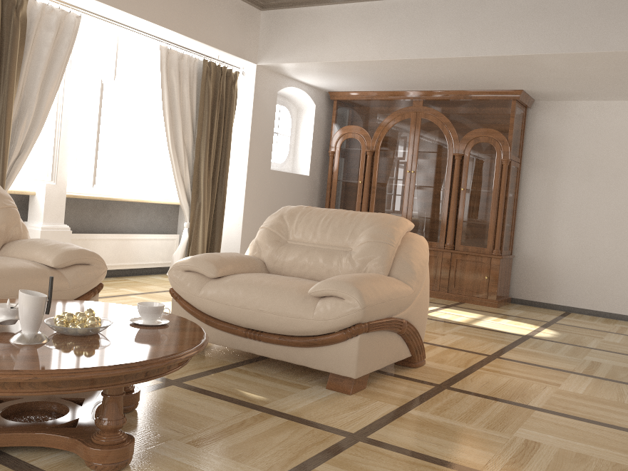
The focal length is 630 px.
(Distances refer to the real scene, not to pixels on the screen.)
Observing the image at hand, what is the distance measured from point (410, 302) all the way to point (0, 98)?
10.2ft

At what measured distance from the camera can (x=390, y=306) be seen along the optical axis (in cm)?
332

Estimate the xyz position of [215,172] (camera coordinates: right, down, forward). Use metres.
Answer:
(-0.99, -0.64, 6.38)

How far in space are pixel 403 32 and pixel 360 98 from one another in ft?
6.01

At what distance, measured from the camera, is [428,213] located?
7078 millimetres

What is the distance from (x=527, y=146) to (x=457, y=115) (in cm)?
90

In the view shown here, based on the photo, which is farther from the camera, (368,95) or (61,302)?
(368,95)

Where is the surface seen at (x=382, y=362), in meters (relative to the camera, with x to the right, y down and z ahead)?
(0.36, 0.67, 3.36)

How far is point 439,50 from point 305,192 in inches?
105

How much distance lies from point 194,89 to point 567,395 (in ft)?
14.1

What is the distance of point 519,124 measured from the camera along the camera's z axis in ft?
22.3

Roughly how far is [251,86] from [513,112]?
9.07 ft

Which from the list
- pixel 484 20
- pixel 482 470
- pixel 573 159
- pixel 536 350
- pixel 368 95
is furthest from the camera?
pixel 368 95

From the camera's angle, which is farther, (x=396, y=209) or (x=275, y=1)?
(x=396, y=209)

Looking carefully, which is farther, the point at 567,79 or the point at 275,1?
the point at 275,1

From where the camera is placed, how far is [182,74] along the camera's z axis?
5947 millimetres

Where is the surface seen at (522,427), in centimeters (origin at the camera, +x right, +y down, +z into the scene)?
(94, 87, 285)

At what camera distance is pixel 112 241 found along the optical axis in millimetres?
6214

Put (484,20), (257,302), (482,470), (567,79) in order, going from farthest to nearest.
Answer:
(567,79) → (484,20) → (257,302) → (482,470)

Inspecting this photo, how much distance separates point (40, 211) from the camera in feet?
17.3

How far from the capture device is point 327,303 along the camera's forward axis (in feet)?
10.4

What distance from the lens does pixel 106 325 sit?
87.3 inches

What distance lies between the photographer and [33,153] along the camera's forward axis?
534 cm
